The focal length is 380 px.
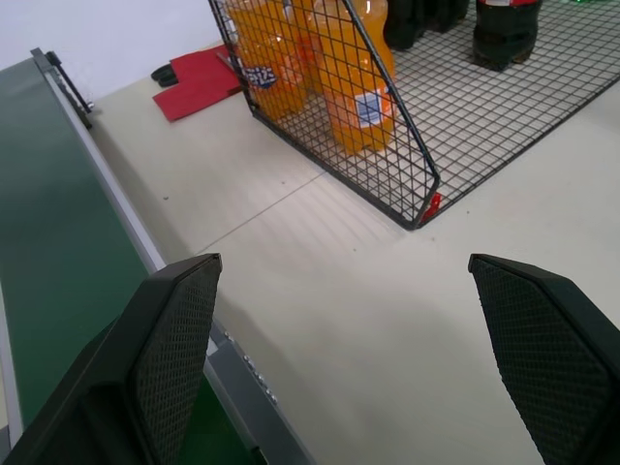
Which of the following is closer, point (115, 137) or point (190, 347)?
point (190, 347)

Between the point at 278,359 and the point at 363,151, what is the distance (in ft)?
0.667

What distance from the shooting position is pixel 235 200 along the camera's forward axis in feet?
1.171

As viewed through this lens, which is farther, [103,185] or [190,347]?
[103,185]

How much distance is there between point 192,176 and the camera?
1.291ft

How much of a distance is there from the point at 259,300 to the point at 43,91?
390 millimetres

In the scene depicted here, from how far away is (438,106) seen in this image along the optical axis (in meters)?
0.380

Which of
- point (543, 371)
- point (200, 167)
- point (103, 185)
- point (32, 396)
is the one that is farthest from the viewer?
point (200, 167)

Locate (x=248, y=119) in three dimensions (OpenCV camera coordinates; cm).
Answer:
(-7.0, -13.0, 43.4)

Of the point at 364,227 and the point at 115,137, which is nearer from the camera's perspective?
the point at 364,227

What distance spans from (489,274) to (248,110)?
401 millimetres

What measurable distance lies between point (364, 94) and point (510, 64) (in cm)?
23.0

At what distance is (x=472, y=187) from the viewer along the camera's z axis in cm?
30.2

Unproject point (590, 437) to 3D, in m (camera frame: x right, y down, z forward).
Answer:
(0.045, 0.033, 0.061)

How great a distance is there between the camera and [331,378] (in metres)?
0.232

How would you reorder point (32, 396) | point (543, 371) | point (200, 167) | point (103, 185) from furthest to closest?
point (200, 167) → point (103, 185) → point (32, 396) → point (543, 371)

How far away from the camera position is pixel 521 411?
8.0 centimetres

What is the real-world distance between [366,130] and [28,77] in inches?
17.82

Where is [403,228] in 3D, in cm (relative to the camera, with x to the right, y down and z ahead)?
(7.1, -0.4, 29.3)

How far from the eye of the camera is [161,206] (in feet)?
1.230

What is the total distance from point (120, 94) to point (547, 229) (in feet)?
1.849

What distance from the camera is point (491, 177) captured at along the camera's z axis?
30.6cm

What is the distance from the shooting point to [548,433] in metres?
0.071
